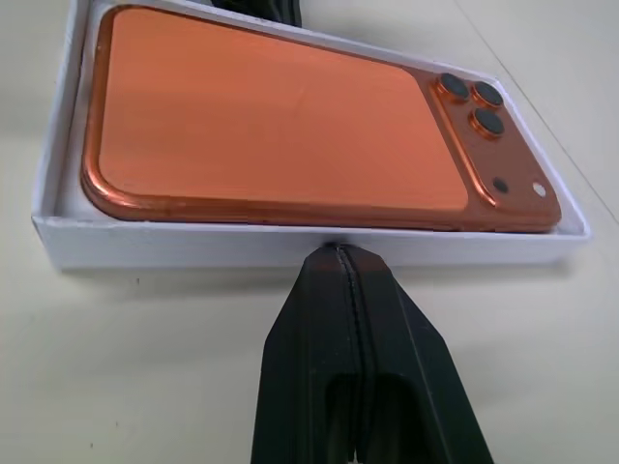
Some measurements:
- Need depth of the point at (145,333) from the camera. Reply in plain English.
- Close to 9.2 centimetres.
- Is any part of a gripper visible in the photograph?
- Yes, it is visible.
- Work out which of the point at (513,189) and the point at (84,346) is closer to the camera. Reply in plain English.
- Going with the point at (84,346).
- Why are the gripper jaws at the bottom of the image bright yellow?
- The gripper jaws are black, not bright yellow.
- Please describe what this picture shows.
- The picture shows an orange smartphone lying face down in an open white box on a pale surface, with black gripper jaws in the foreground.
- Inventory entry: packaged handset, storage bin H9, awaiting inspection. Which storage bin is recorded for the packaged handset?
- The recorded storage bin is H9.
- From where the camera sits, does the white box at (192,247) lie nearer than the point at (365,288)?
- no
